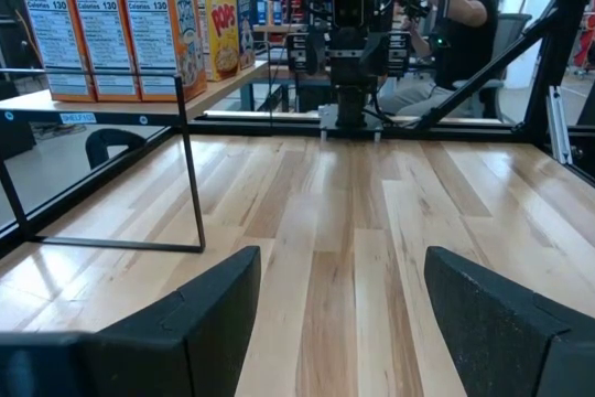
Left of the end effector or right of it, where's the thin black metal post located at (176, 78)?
left
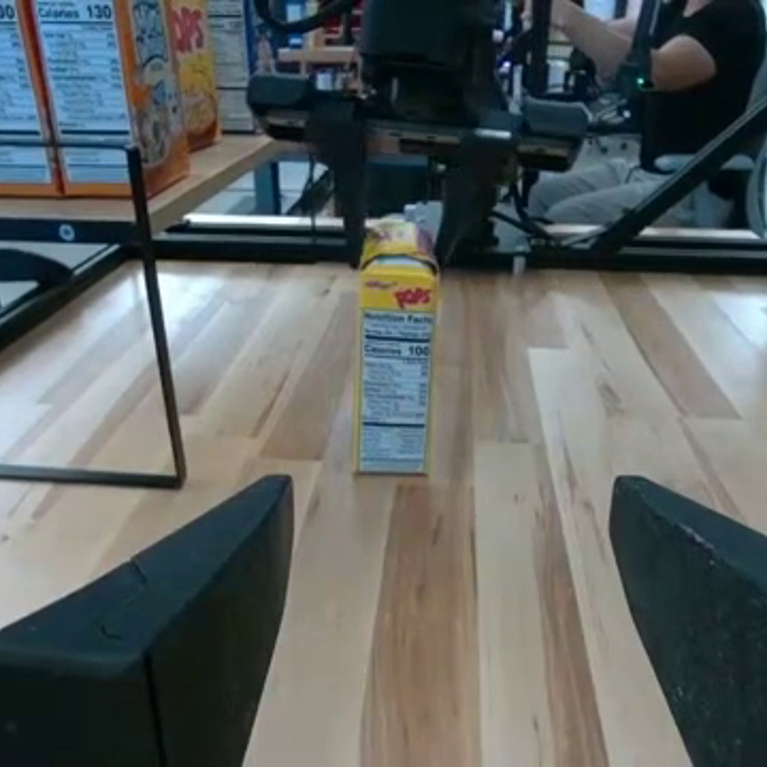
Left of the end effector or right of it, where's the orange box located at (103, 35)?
left
